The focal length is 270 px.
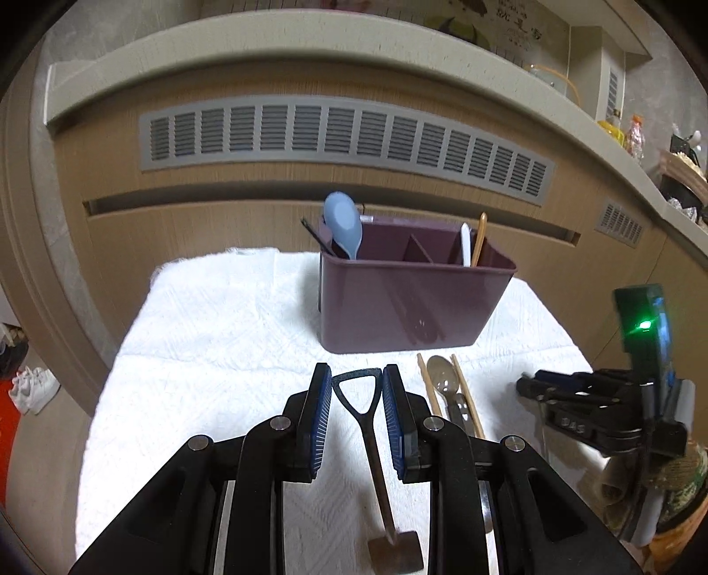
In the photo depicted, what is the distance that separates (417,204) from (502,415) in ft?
0.913

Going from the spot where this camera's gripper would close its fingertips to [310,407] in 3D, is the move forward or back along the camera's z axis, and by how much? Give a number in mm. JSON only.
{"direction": "back", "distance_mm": 42}

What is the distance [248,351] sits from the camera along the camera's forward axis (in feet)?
0.795

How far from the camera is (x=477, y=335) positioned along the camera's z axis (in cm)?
28.3

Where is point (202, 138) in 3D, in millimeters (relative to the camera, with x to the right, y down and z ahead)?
(-181, -189, 243)

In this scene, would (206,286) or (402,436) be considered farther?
(206,286)

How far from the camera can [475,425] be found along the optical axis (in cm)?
20.8

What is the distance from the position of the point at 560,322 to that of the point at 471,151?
1.692ft

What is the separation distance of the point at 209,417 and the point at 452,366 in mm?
232

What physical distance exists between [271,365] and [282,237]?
18.1 cm

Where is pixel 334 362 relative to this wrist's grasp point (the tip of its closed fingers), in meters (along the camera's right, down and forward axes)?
(-0.020, 0.025, 0.119)

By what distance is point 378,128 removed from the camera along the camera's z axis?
27.0 cm

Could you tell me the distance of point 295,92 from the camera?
9.11 inches

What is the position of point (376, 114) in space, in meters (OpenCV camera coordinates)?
(0.024, -0.210, 0.259)

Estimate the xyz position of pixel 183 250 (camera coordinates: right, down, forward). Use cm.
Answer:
(-24.6, -6.8, 32.9)

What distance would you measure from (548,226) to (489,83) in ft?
0.924

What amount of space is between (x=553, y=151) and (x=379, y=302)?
375mm

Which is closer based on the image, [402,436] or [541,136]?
[402,436]

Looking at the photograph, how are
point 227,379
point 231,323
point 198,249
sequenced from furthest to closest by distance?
point 198,249 → point 231,323 → point 227,379

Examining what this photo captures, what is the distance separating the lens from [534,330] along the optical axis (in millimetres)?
327

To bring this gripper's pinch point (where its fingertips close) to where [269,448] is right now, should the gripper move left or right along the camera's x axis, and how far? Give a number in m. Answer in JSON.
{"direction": "left", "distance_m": 0.024}

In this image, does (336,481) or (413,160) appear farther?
(413,160)

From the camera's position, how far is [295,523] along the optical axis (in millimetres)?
133

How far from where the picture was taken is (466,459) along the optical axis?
0.064m

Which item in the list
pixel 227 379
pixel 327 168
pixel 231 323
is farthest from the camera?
pixel 327 168

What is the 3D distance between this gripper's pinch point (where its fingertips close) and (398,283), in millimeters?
101

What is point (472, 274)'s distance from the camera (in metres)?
0.222
